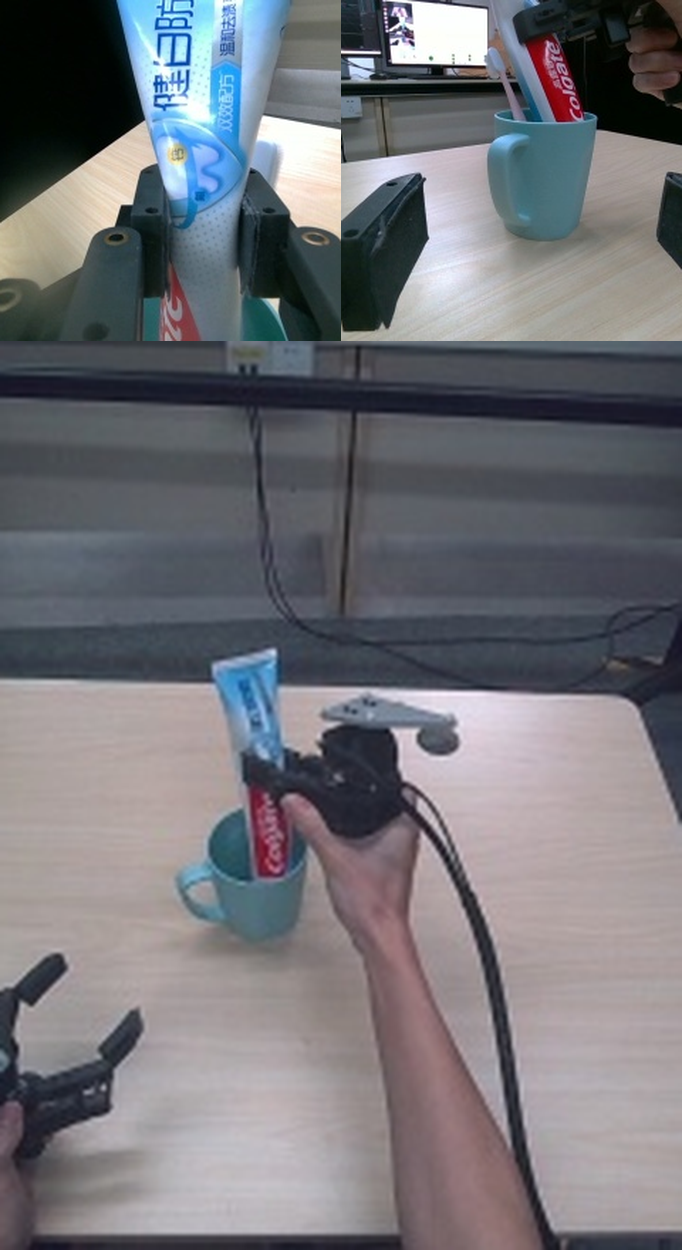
| Euclidean the spot at pixel (x=281, y=19)–the toothpaste tube at (x=204, y=128) | 36 mm |
| dist the spot at pixel (x=208, y=233) to the spot at pixel (x=273, y=229) | 18 mm |
| the toothpaste tube at (x=204, y=128) depth value | 82 mm |
| distance camera to the spot at pixel (x=281, y=19) | 82 mm |
| distance from camera to the spot at pixel (x=273, y=229) | 77 mm |
| measured depth of the spot at pixel (x=196, y=100) | 81 mm |
| the spot at pixel (x=121, y=169) depth (from camera) | 435 mm |
| the spot at pixel (x=284, y=50) distance to camera | 1371 mm |
